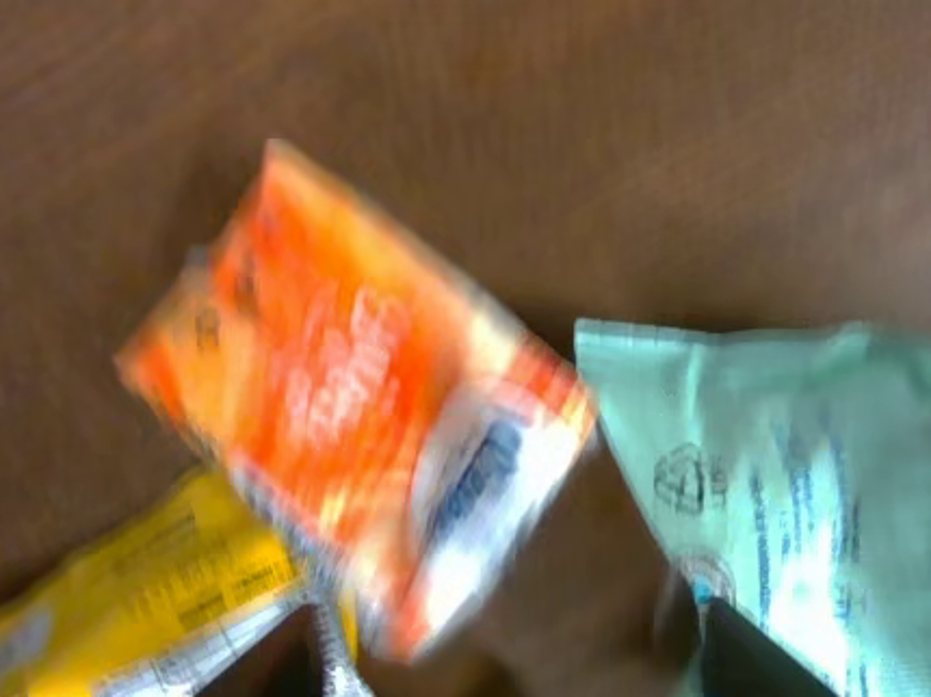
Horizontal direction the pale green packet at (x=815, y=446) must be moved in the image to align with the gripper: left.
The gripper is, relative to the yellow packet at (x=18, y=695) in this image, on the right.
Carrying the yellow packet at (x=18, y=695) to the orange packet at (x=392, y=414) means a horizontal move to the right in the frame.
